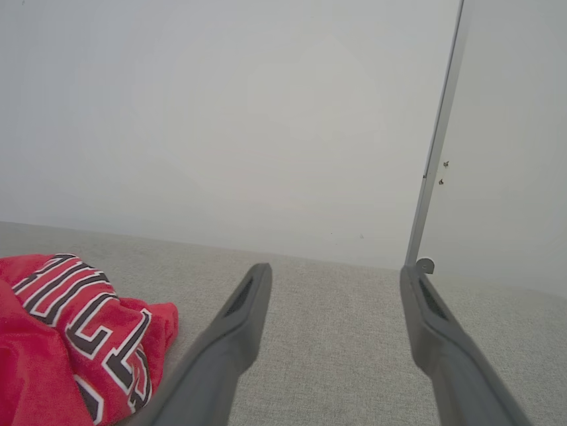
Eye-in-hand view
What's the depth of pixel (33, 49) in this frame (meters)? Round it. 0.68
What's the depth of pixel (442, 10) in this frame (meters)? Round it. 0.50
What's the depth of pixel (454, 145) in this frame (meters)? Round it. 0.63
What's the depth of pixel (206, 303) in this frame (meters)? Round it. 0.36
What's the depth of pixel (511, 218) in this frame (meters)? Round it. 0.66
